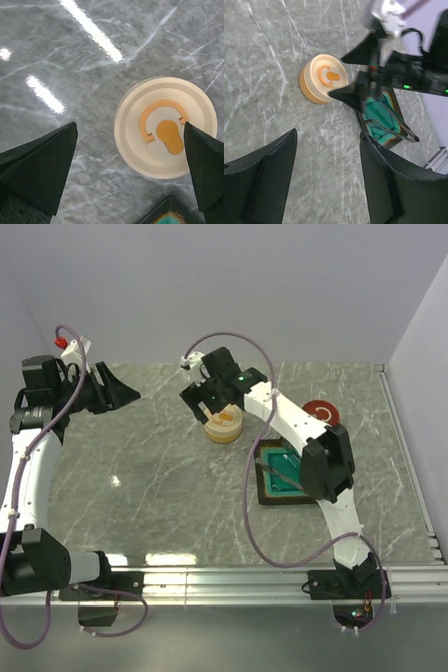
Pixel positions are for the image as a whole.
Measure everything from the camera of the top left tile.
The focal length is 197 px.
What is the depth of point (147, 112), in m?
0.213
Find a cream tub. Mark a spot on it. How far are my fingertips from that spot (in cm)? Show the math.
Where the fingertips would meet: pixel (128, 127), depth ≈ 14.9 cm
Cream tub: pixel (192, 109), depth ≈ 21.9 cm
Forward = object depth - fingertip depth = 21.9 - 14.9 = 7.0 cm
Right of the fingertips ≈ 6.8 cm
Down from the fingertips ≈ -1.1 cm
Total distance = √(forward² + right² + down²) = √(7.0² + 6.8² + (-1.1)²) = 9.8 cm
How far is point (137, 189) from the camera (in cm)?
29.5
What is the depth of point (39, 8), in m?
0.252
